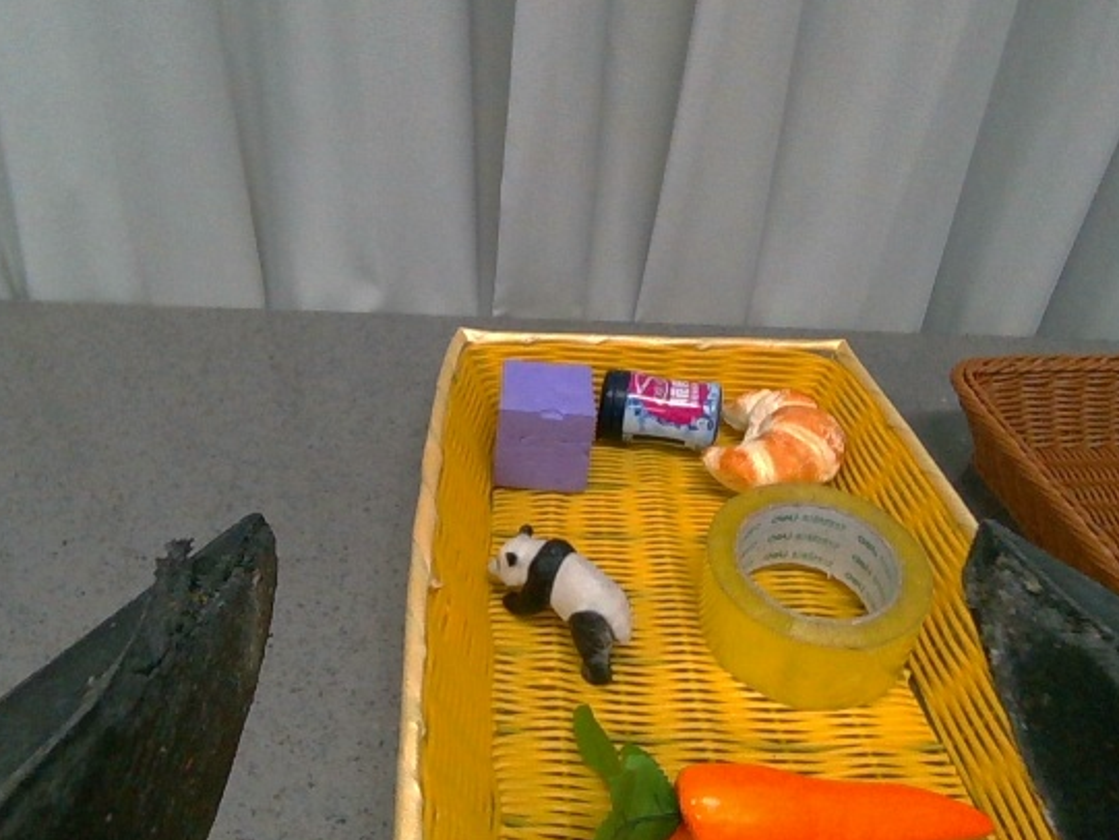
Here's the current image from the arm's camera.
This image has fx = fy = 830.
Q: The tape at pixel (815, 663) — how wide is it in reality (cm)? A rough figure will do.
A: 10 cm
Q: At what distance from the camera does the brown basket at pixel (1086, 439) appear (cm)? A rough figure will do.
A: 59 cm
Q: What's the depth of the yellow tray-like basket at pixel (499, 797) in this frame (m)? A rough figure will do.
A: 0.35 m
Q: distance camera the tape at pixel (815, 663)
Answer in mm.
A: 380 mm
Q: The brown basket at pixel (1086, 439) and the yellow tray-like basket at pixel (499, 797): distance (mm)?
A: 503 mm
